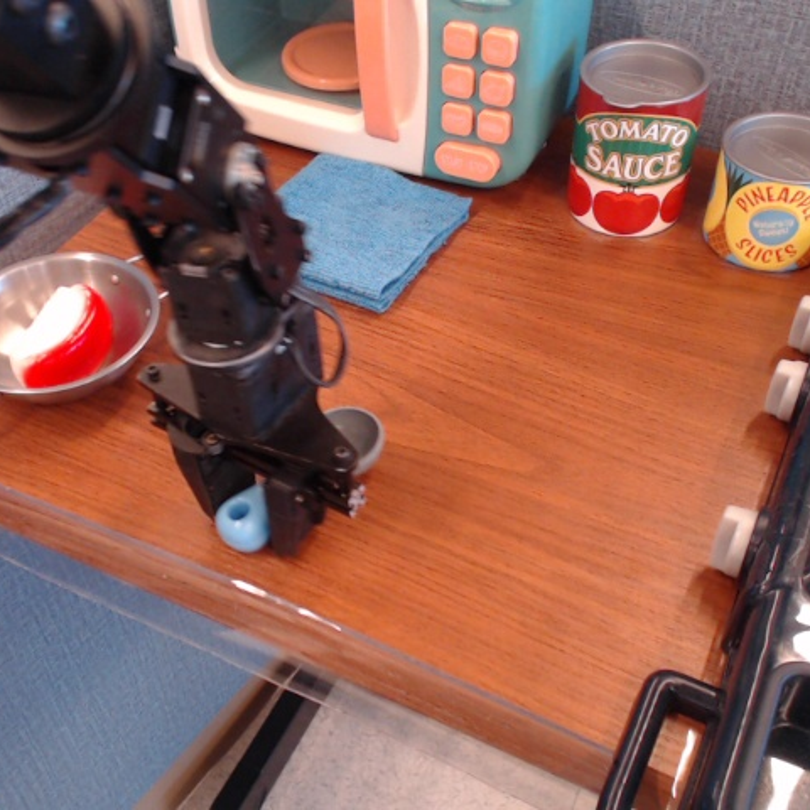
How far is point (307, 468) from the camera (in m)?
0.391
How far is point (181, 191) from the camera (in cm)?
28.2
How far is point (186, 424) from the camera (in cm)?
41.3
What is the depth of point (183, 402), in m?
0.402
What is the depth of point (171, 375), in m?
0.414
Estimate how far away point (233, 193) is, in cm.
31.0
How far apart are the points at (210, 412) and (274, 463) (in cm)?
3.3
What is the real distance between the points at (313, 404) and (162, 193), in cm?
13.4
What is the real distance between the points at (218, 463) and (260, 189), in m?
0.146
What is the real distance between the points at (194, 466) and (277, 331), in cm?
8.3
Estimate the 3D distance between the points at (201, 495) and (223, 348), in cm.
9.7
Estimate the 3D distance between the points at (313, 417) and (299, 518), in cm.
4.0
